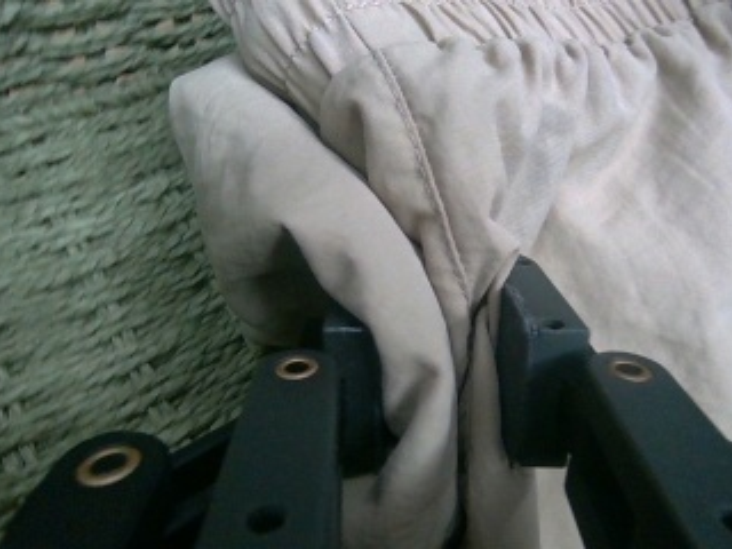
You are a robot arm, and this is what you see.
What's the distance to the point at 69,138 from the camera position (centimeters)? Roughly 14.4 centimeters from the viewpoint.
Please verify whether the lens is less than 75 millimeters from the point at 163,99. no
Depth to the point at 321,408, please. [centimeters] I'd estimate 6.4 centimeters.
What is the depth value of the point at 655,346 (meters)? Its depth is about 0.099 meters.
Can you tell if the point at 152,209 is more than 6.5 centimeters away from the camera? yes
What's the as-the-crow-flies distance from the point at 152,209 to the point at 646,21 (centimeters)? I get 16.4 centimeters.
